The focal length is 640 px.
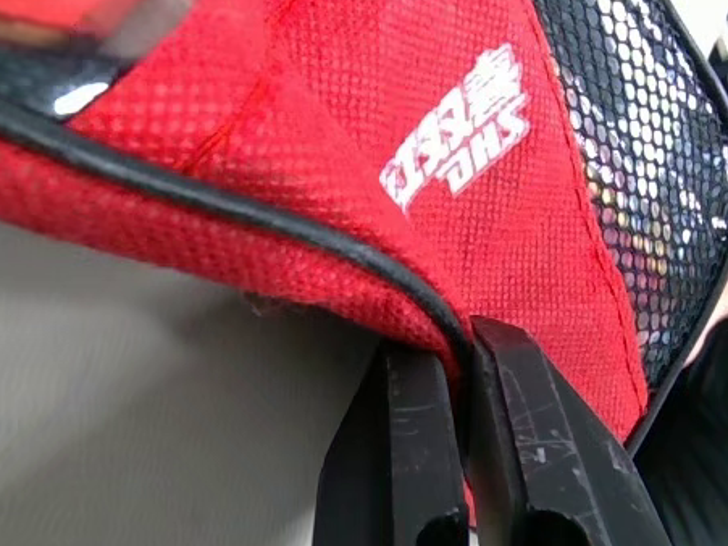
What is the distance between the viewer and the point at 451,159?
0.103 metres

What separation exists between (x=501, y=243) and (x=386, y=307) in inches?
1.70

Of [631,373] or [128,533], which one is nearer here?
[128,533]

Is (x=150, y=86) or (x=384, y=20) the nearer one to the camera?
(x=150, y=86)

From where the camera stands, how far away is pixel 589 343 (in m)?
0.125

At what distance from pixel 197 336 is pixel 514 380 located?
0.142ft

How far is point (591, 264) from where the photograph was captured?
124 millimetres

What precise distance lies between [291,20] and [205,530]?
0.068 m

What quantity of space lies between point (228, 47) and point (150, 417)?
0.159ft

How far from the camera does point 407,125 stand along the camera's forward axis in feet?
0.311

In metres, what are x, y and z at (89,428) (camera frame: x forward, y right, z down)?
(0.080, -0.034, 0.019)

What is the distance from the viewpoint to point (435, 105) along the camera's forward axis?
0.098 metres

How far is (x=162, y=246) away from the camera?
6.1cm

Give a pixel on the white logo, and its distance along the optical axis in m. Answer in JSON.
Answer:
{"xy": [456, 152], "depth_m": 0.103}

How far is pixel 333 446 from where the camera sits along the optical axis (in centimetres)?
6.8

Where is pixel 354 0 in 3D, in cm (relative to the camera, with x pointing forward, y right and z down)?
(8.4, -0.1, -3.6)

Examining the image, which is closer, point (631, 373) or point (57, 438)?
point (57, 438)

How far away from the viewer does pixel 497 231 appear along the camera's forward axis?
0.108 meters
